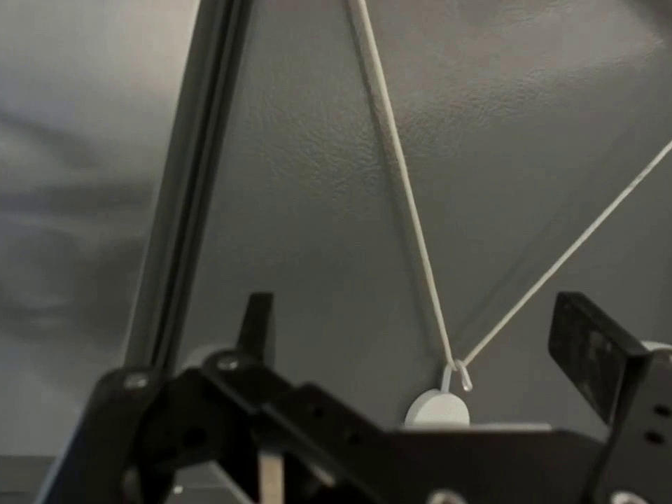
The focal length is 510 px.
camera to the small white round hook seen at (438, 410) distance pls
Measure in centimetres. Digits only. 24.6
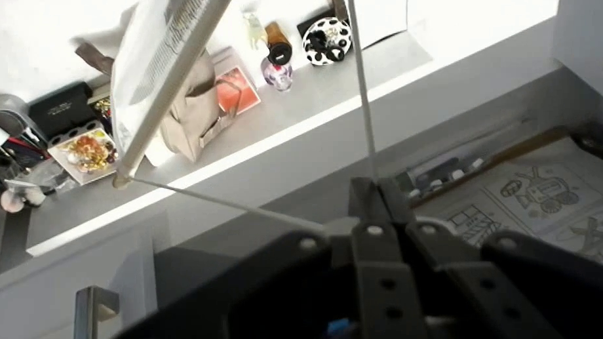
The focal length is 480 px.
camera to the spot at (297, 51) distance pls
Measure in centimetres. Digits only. 94.7
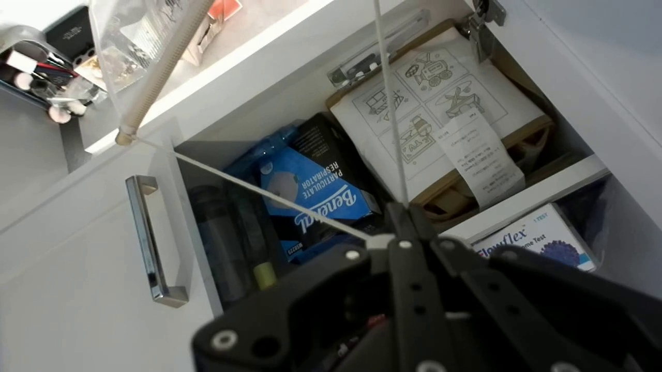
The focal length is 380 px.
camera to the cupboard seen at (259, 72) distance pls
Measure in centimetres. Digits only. 45.6
